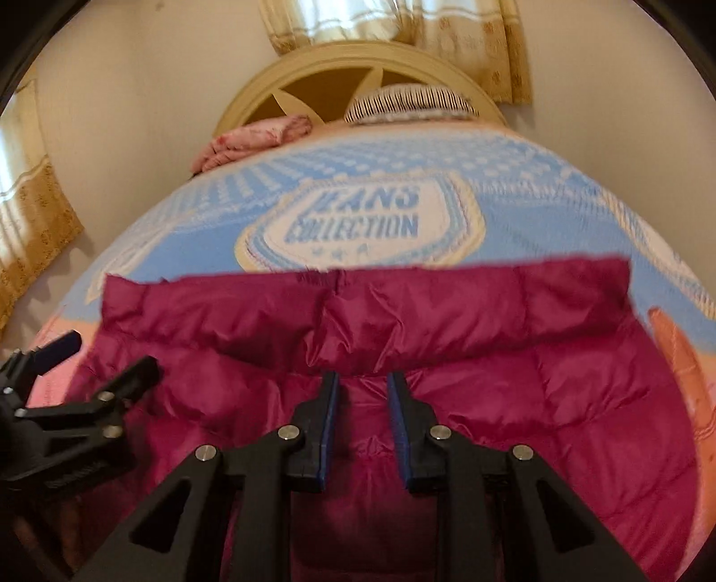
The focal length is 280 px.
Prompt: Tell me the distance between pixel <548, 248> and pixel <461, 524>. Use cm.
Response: 28.8 cm.

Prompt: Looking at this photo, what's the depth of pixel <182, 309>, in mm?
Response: 144 mm.

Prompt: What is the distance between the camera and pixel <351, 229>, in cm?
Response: 31.8 cm.

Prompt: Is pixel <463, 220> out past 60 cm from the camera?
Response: No.

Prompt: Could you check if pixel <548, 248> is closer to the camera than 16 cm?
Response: No.

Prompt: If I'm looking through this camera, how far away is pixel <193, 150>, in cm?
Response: 144.4 cm.

